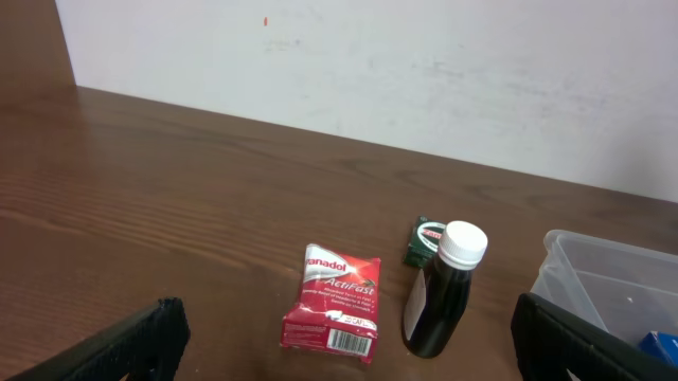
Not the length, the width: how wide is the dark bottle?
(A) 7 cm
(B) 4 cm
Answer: (B) 4 cm
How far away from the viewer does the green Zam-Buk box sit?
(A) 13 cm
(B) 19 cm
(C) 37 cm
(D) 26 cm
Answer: (C) 37 cm
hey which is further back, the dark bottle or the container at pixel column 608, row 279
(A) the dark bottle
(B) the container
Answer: (B) the container
